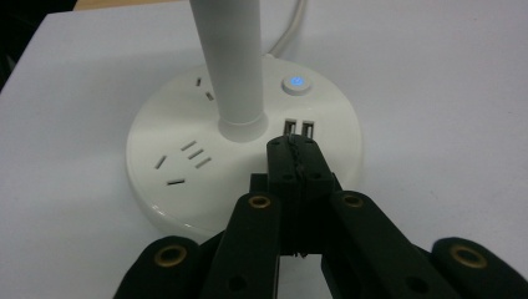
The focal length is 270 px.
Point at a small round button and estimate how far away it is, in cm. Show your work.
Position in the image: (295, 84)
Edges: (283, 85), (310, 85)
Span in the image = 310 - 283 = 27 px
Physical span ≈ 1.5 cm
Depth = focal length · physical span / span in the image = 270 · 1.5 / 27 = 15.0 cm
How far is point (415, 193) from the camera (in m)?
0.143
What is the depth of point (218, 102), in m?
0.119
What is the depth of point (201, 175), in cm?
11.8
